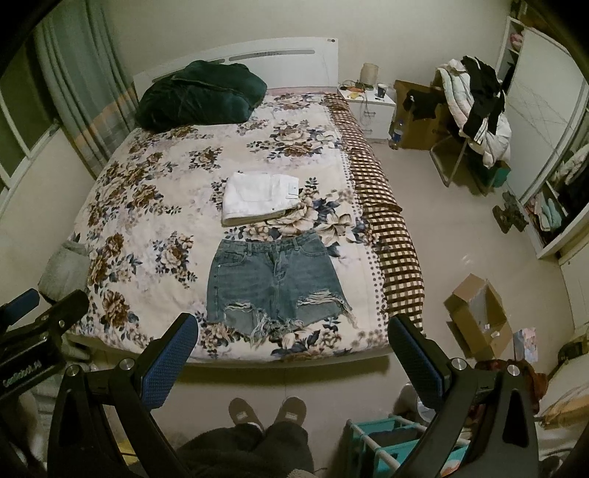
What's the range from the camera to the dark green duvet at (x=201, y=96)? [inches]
46.6

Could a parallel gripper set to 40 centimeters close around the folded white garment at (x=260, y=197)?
yes

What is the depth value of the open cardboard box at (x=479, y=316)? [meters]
0.903

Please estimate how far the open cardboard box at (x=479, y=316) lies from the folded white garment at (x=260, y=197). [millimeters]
1313

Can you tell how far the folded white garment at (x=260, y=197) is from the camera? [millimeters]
882

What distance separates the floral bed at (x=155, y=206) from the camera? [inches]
36.8

